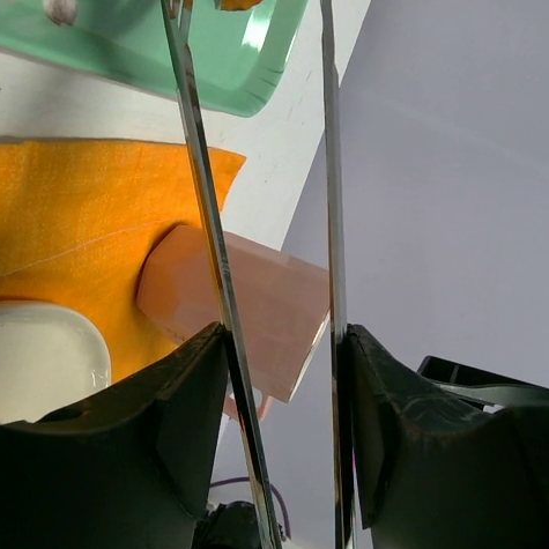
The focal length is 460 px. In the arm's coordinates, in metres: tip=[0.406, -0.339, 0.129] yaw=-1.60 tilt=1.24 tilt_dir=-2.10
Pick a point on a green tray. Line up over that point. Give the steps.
Green tray: at (117, 41)
Where the gripper would land: (28, 231)
Error right in the picture ≈ 0.078 m
Error up in the picture ≈ 0.004 m
Picture right, in the arm's axes = (cos(yaw), sin(yaw)) = (cos(-1.60), sin(-1.60)) = (-0.029, -1.000)
Picture up, in the arm's axes = (-sin(yaw), cos(yaw)) = (1.000, -0.029)
Move = error right × picture right + error up × picture up = 0.078 × (-0.029, -1.000) + 0.004 × (1.000, -0.029) = (0.002, -0.078) m
Goal = tip + move = (0.406, -0.339) + (0.002, -0.078) = (0.408, -0.417) m
Length of the move = √(0.002² + (-0.078)²) = 0.078 m
Lined up before moving (within 0.02 m)? 0.078 ≥ 0.02, so no
